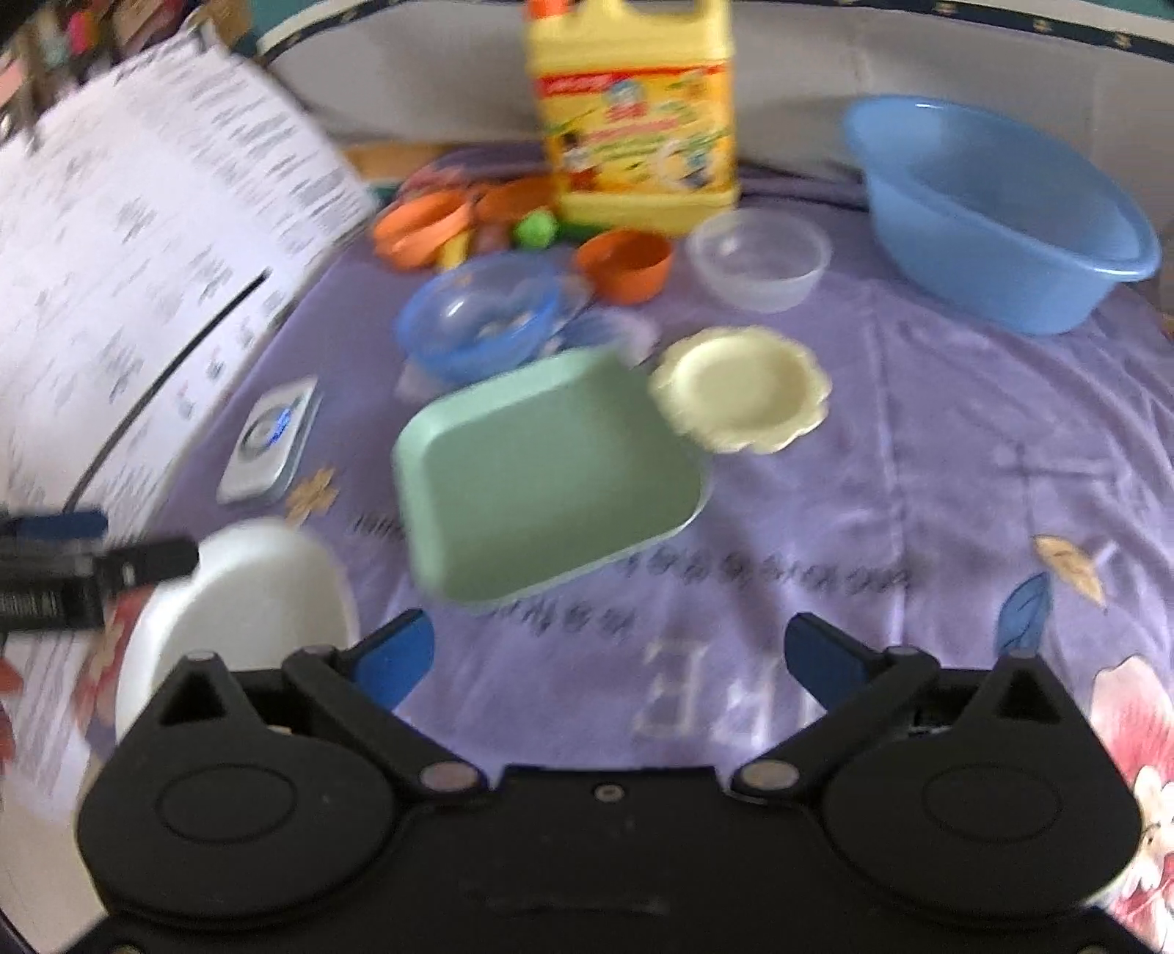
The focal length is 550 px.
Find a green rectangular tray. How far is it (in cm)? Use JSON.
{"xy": [543, 478], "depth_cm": 27.8}
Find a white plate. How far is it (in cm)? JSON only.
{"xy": [242, 602], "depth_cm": 24.5}
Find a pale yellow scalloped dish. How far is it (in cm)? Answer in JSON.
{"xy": [741, 390], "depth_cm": 29.7}
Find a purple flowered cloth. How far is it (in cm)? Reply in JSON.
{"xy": [917, 529], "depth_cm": 23.0}
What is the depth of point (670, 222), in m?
0.40
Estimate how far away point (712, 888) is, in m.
0.04
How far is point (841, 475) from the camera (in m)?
0.26
